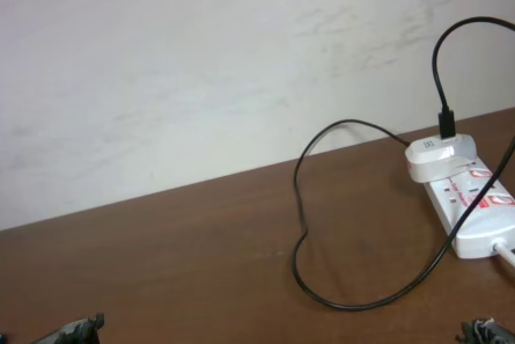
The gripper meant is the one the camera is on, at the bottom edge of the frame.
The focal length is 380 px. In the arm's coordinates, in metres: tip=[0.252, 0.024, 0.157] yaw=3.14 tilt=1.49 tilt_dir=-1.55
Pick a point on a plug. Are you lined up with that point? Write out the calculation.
Plug: at (441, 158)
Spot straight below the gripper: below the picture
Error right in the picture ≈ 0.134 m
Error up in the picture ≈ 0.294 m
Picture right, in the arm's axes = (cos(yaw), sin(yaw)) = (cos(3.14), sin(3.14)) = (-1.000, 0.002)
Picture up, in the arm's axes = (-sin(yaw), cos(yaw)) = (-0.002, -1.000)
Move = error right × picture right + error up × picture up = 0.134 × (-1.000, 0.002) + 0.294 × (-0.002, -1.000) = (-0.135, -0.294) m
New position = tip + move = (0.252, 0.024) + (-0.135, -0.294) = (0.117, -0.270) m
Length of the move = √((-0.135)² + (-0.294)²) = 0.324 m
Lined up (within 0.02 m)? 0.324 ≥ 0.02, so no
